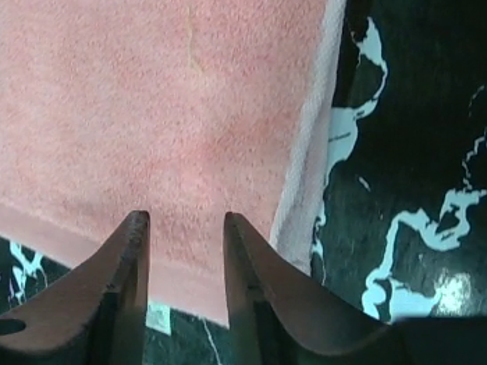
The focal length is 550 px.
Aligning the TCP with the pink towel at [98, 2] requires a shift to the left.
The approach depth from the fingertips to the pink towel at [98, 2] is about 8.7 centimeters.
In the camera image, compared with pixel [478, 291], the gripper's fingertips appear higher.
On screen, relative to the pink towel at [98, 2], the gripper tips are lower.
